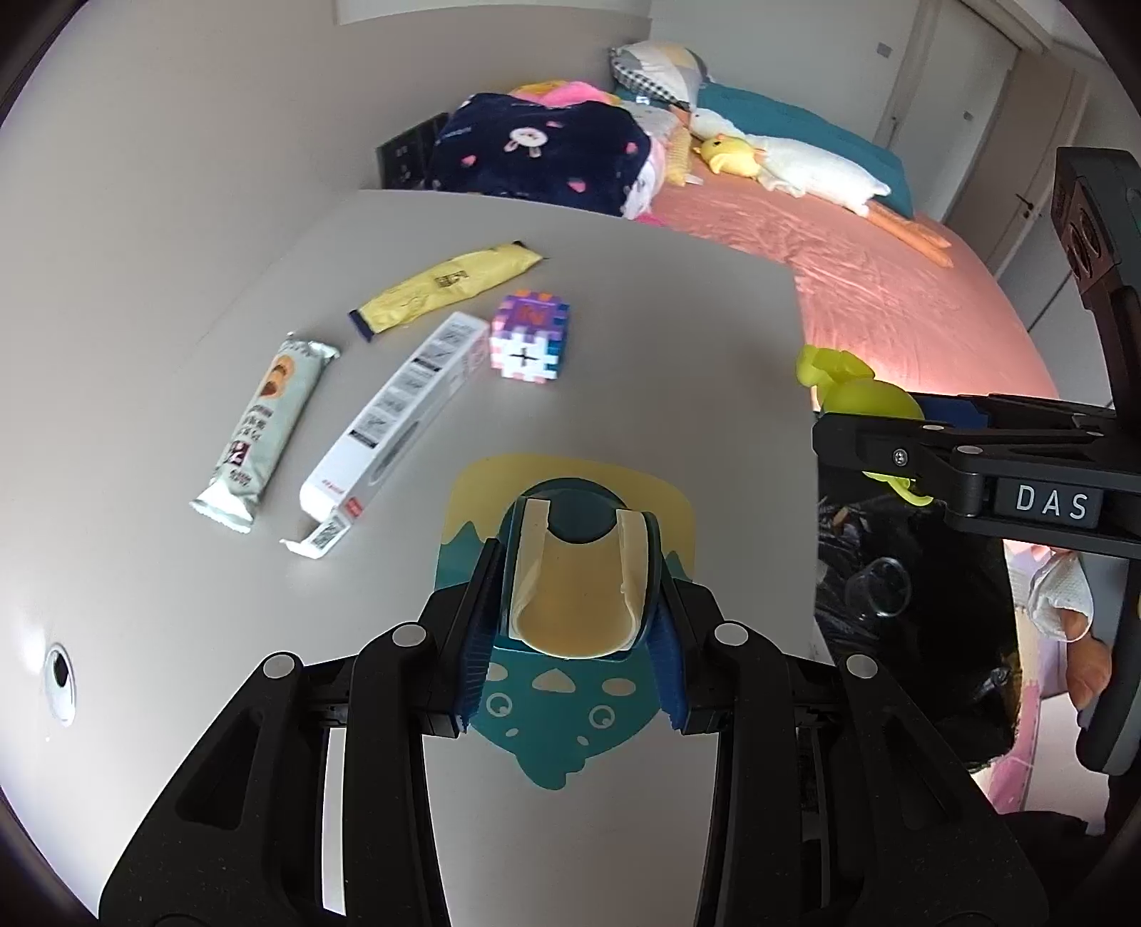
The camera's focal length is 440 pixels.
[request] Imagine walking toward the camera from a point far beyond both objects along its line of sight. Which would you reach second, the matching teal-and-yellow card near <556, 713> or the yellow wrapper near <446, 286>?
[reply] the matching teal-and-yellow card
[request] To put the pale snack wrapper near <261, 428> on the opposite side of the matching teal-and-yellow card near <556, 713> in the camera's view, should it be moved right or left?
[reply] right
